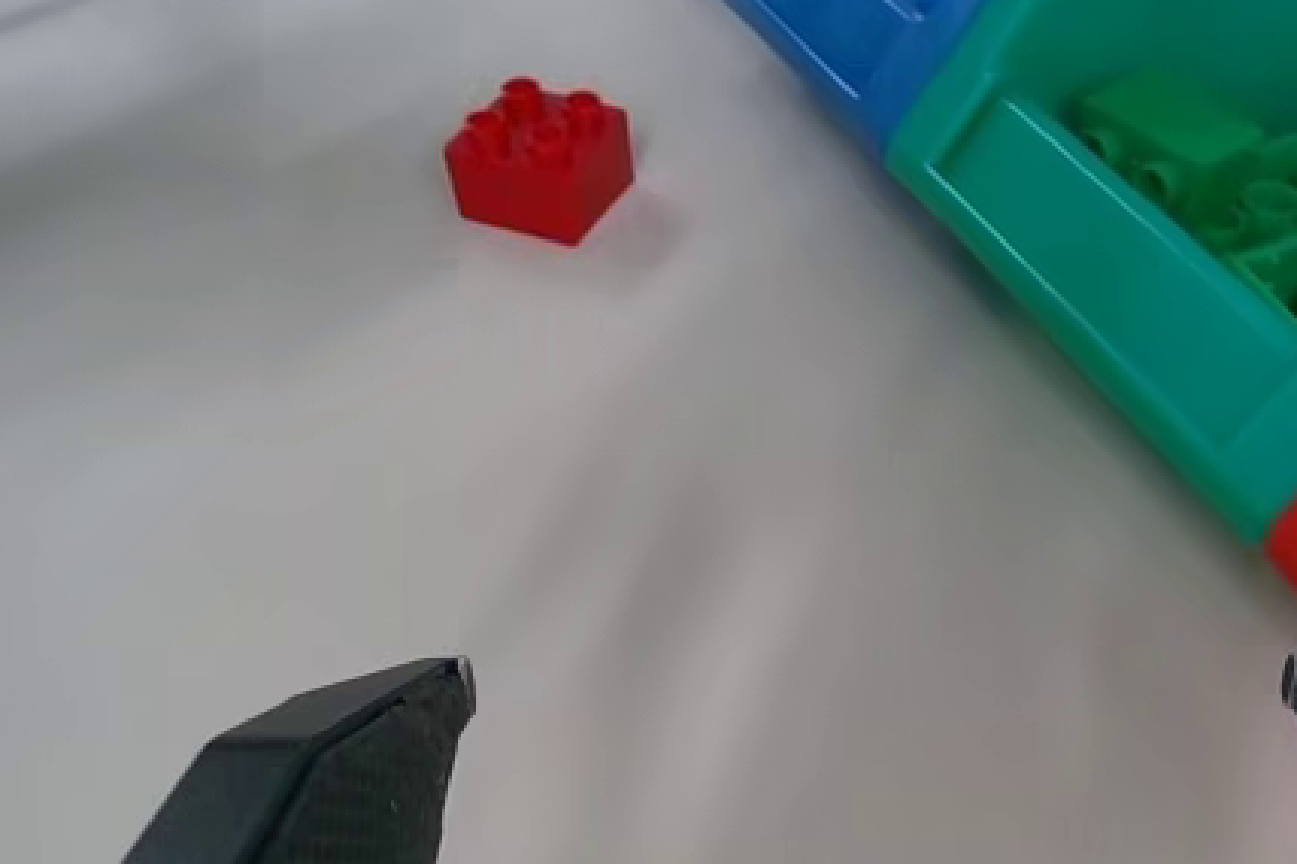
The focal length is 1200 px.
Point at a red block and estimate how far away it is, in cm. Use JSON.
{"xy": [543, 156], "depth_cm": 25.9}
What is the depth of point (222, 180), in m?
0.283
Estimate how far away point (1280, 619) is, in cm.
20.4
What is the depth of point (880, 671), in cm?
19.7
